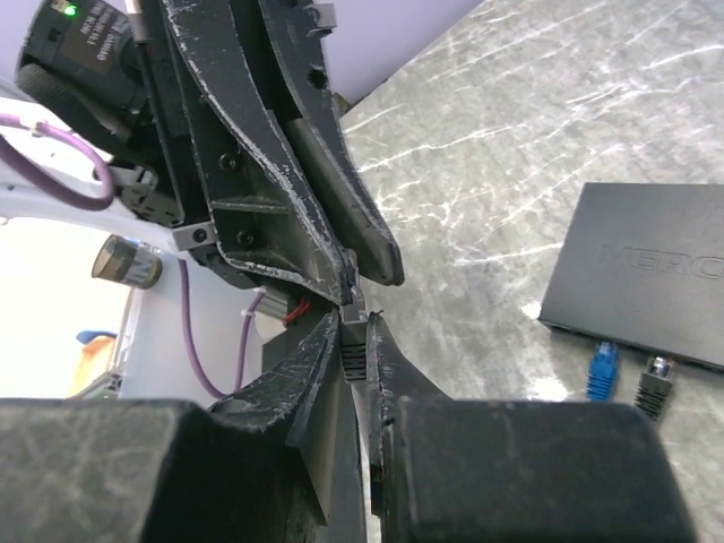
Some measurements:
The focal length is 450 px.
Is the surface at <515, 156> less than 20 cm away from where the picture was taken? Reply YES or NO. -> NO
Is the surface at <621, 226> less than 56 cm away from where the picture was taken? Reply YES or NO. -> YES
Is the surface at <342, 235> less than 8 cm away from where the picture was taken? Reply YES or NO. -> NO
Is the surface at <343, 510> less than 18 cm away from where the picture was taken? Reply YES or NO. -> NO
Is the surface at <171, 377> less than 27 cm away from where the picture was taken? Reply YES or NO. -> NO
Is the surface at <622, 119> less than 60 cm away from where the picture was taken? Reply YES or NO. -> YES
